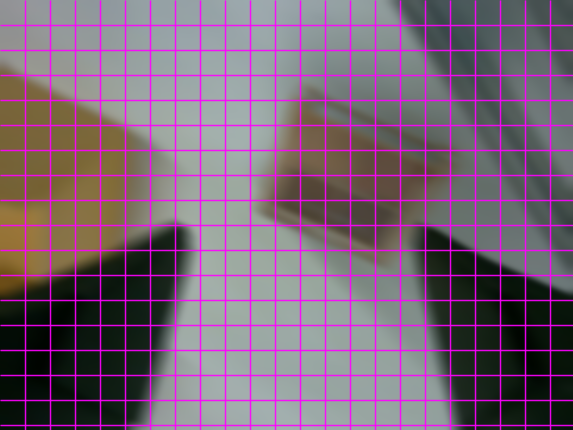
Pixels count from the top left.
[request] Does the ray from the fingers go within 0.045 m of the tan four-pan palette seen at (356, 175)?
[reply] yep
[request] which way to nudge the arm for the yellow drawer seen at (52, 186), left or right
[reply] left
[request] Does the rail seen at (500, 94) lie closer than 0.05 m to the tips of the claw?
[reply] nope
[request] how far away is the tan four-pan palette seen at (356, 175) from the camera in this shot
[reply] approx. 0.173 m
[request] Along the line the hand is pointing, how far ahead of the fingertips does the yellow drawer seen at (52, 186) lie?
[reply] approx. 0.020 m
